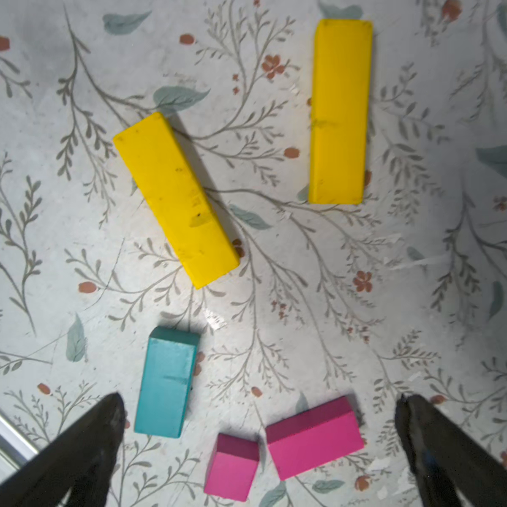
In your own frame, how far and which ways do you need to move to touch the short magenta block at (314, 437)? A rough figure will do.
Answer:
Right 29 millimetres, down 100 millimetres, forward 54 millimetres.
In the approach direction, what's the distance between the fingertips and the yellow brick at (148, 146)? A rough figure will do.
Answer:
97 millimetres.
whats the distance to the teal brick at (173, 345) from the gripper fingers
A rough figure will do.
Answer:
95 millimetres.
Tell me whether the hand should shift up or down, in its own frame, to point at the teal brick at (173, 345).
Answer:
Down.
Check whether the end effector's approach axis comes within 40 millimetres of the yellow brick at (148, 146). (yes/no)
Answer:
No.
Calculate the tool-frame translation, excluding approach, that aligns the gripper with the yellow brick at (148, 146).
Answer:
Left 66 millimetres, up 66 millimetres.
